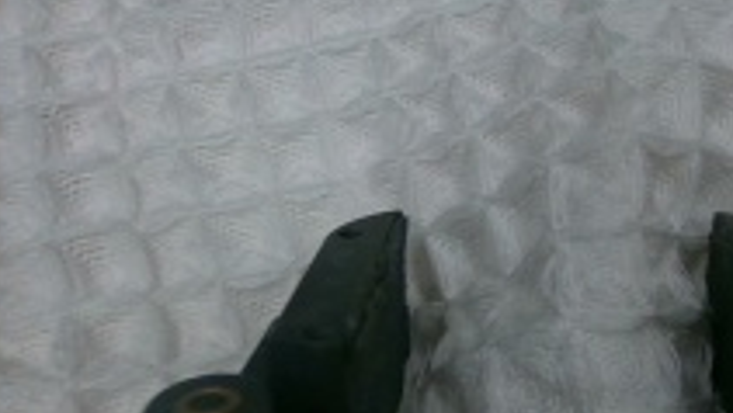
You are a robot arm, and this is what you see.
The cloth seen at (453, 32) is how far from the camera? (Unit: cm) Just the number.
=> 13.1
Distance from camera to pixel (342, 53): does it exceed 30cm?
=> No.
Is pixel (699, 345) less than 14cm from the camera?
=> Yes.
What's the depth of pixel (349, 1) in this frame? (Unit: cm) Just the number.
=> 13.7
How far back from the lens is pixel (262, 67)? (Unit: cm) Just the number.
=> 13.4
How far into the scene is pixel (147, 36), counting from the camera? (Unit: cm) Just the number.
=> 14.0
